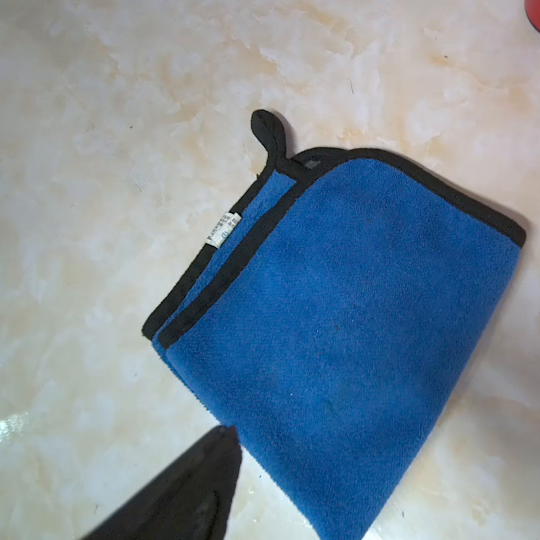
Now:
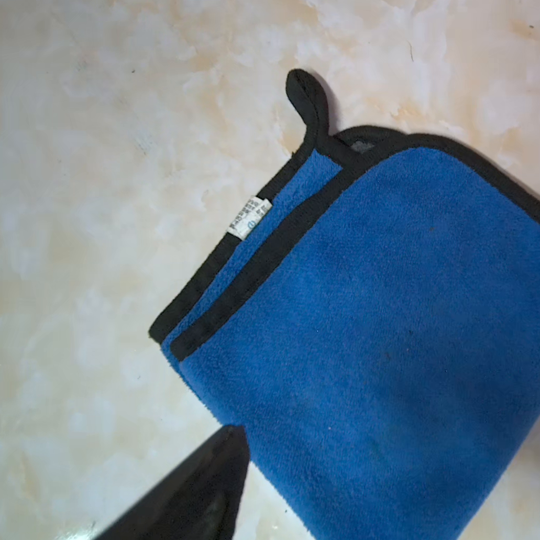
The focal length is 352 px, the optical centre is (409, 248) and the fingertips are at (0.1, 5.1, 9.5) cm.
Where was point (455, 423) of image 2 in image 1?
[395, 378]
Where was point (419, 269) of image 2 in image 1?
[360, 254]
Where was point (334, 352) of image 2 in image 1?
[294, 330]
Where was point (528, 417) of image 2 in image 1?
[454, 364]
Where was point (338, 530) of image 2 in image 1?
[298, 477]
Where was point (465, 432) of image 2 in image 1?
[403, 384]
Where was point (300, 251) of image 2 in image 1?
[264, 251]
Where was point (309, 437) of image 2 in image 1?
[274, 404]
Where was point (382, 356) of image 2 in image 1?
[332, 329]
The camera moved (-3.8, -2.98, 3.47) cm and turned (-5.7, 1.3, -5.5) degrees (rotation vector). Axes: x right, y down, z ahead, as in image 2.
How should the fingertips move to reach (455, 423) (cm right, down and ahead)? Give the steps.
Match in image 1: (395, 378)
Lens distortion: small
Without the rotation = (395, 378) rotated by (5.7, -1.3, 5.5) degrees = (377, 337)
Shift in y = 337 - 423 = -86 px
Pixels from centre = 337 - 248 = 89 px
Depth = (focal length * move down - pixels from centre * move ahead) / shift = (352 * (-2.98) - 89 * 3.47) / (-86) = (-1048.96 - 308.83) / (-86) = -1357.79 / (-86) = 15.8 cm
Right of the camera ≈ 2.1 cm
Down from the camera ≈ 7.4 cm
Offset = (right, down, depth) - fingertips = (2.1, 7.4, 15.8) - (0.1, 5.1, 9.5) = (2.0, 2.3, 6.3) cm
Is that point where the fingertips would close? no
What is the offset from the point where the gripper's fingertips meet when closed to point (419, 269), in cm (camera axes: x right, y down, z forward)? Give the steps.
Match in image 1: (360, 254)
Lens distortion: small
Without the rotation = (360, 254) rotated by (5.7, -1.3, 5.5) degrees = (353, 214)
Shift in x = 353 - 419 = -66 px
Pixels from centre = 353 - 409 = -56 px
Depth = (focal length * move right - pixels from centre * move ahead) / shift = (352 * (-3.8) - (-56) * 3.47) / (-66) = (-1337.6 - (-194.32)) / (-66) = -1143.28 / (-66) = 17.3 cm
Right of the camera = (x - centre x) * depth / focal length = (419 - 409) * 17.3 / 352 = 0.5 cm
Down from the camera = (y - centre y) * depth / focal length = (269 - 248) * 17.3 / 352 = 1.0 cm
Offset = (right, down, depth) - fingertips = (0.5, 1.0, 17.3) - (0.1, 5.1, 9.5) = (0.4, -4.1, 7.8) cm
Is that point where the fingertips would close? no
